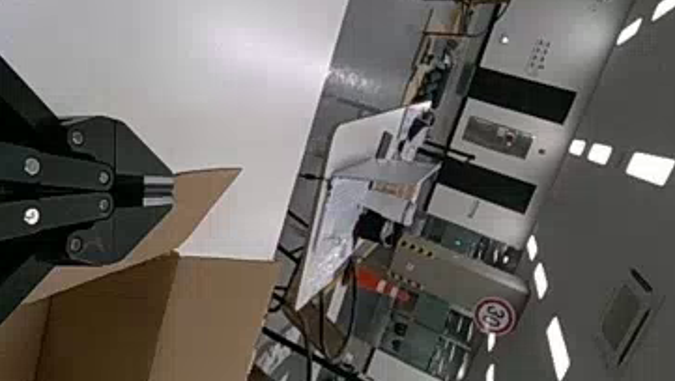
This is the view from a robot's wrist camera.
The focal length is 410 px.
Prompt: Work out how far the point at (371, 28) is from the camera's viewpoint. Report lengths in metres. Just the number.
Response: 3.03

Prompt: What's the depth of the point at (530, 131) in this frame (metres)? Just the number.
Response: 9.77

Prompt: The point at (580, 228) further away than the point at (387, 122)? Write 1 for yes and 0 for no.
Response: 1

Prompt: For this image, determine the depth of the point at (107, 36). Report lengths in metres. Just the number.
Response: 0.28

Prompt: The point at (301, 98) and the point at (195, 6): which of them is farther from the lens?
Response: point at (301, 98)

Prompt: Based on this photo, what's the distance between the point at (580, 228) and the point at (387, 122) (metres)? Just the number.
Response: 5.98

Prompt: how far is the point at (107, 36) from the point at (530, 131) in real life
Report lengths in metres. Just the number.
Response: 10.73

